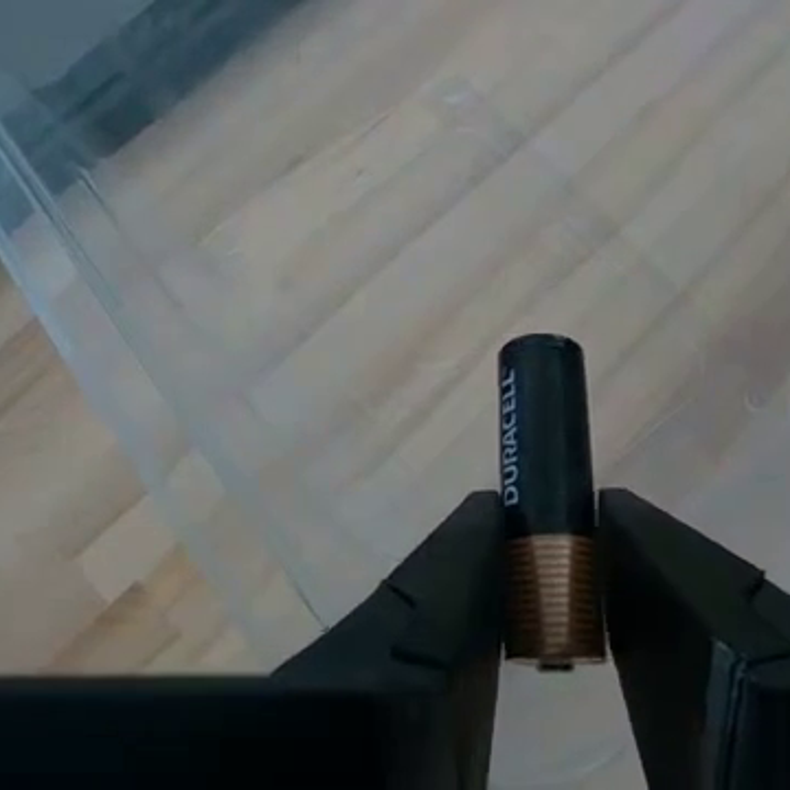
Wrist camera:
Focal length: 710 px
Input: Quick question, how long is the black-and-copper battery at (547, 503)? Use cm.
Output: 4.9 cm
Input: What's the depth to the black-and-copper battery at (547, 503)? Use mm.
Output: 99 mm
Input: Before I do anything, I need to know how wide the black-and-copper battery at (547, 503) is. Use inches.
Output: 0.5 in
